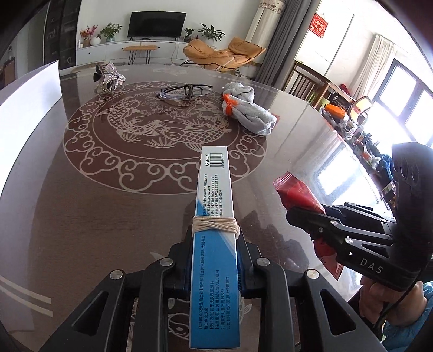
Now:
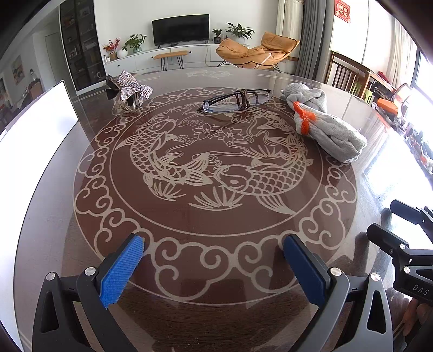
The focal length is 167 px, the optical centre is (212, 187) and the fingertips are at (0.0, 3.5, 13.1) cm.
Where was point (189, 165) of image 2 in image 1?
[146, 126]
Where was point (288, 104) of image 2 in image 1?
[223, 96]
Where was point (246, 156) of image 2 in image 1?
[183, 124]
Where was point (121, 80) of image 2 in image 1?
[106, 68]
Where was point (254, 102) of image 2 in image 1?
[198, 94]
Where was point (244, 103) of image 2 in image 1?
[189, 94]
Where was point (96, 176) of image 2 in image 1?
[82, 131]
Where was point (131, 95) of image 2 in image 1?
[111, 80]
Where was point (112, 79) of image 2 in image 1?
[100, 66]
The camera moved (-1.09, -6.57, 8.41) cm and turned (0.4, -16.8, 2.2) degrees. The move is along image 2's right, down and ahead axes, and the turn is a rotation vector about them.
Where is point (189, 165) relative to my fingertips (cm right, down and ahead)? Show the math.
In image 1: (146, 126)
Lens distortion: too large to triangulate
Depth by eye ≈ 15.6 cm
Right of the camera = (x - centre x) × depth / focal length = (189 - 212) × 15.6 / 167 = -2.1 cm
Down from the camera = (y - centre y) × depth / focal length = (165 - 187) × 15.6 / 167 = -2.1 cm
Offset = (right, down, depth) - fingertips = (-2.1, -2.1, 15.6) - (0.0, 3.5, 13.1) = (-2.1, -5.6, 2.5) cm
Would the fingertips close on that exact spot? no
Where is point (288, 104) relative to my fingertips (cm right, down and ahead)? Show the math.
In image 1: (223, 96)
Lens distortion: too large to triangulate
Depth by eye ≈ 22.4 cm
Right of the camera ≈ 12.3 cm
Down from the camera ≈ -13.4 cm
Offset = (right, down, depth) - fingertips = (12.3, -13.4, 22.4) - (0.0, 3.5, 13.1) = (12.3, -16.9, 9.3) cm
Would the fingertips close on that exact spot? no
